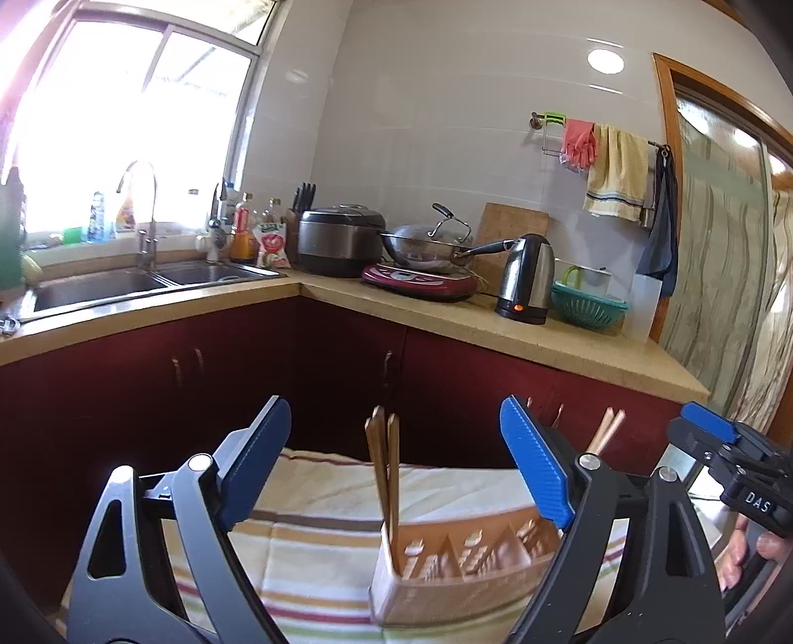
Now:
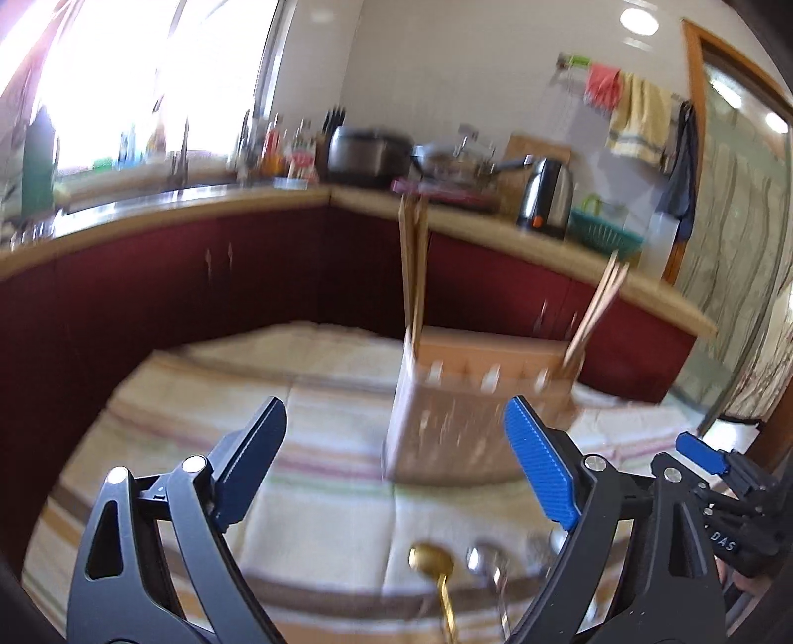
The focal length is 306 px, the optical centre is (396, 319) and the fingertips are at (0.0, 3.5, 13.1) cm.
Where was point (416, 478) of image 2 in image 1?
[405, 620]
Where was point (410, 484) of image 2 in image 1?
[399, 627]
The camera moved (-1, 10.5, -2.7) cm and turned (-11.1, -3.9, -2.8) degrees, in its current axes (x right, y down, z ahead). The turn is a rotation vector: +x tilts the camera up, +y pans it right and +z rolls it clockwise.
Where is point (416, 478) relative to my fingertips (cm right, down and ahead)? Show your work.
In image 1: (405, 620)
Lens distortion: too large to triangulate
Depth ≈ 26.6 cm
Right of the camera ≈ 1.9 cm
Down from the camera ≈ 15.3 cm
From the fingertips = (right, down, depth) - fingertips = (1.9, 15.3, 26.6) - (0.0, 3.5, 13.1) = (1.9, 11.8, 13.5) cm
Would closing now pinch that exact spot? no
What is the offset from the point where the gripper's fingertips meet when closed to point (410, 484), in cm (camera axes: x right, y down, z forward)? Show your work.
In image 1: (399, 627)
Lens distortion: too large to triangulate
Depth ≈ 27.2 cm
Right of the camera ≈ 1.3 cm
Down from the camera ≈ 16.4 cm
From the fingertips = (right, down, depth) - fingertips = (1.3, 16.4, 27.2) - (0.0, 3.5, 13.1) = (1.3, 12.9, 14.1) cm
Would closing now pinch that exact spot? no
